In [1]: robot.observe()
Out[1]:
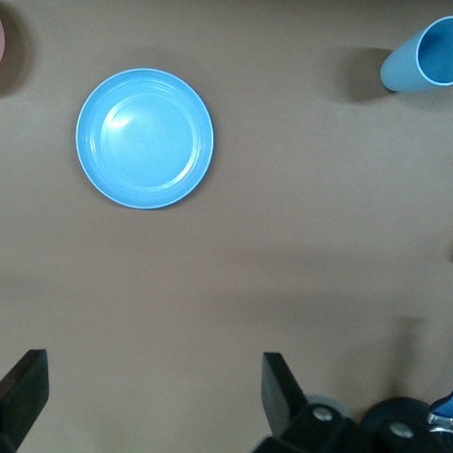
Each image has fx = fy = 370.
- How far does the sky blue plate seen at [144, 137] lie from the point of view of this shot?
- 21.4 inches.
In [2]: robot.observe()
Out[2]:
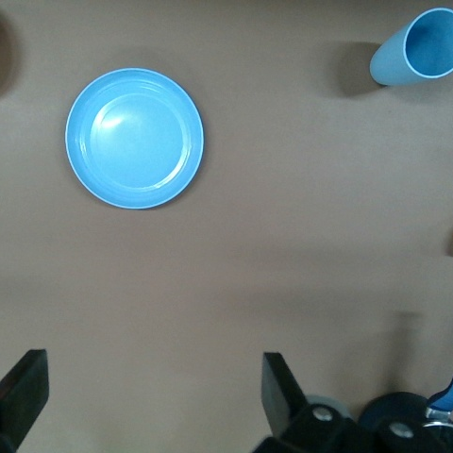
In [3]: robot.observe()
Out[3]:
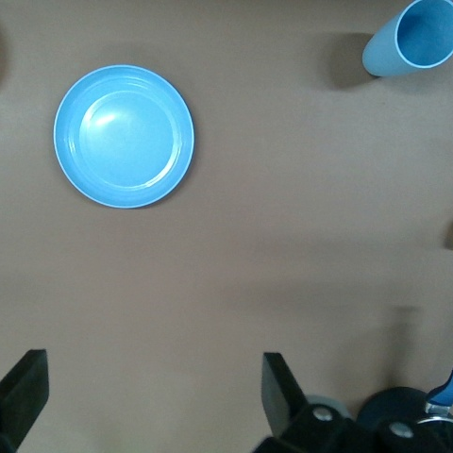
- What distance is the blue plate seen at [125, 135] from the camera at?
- 21.0 inches.
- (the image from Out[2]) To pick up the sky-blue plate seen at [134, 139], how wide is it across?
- 8.0 inches.
